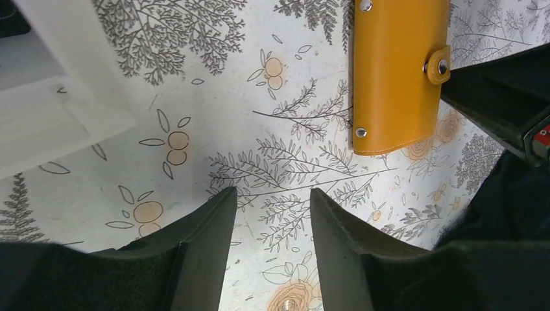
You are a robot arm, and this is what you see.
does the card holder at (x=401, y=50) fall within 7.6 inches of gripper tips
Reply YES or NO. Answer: YES
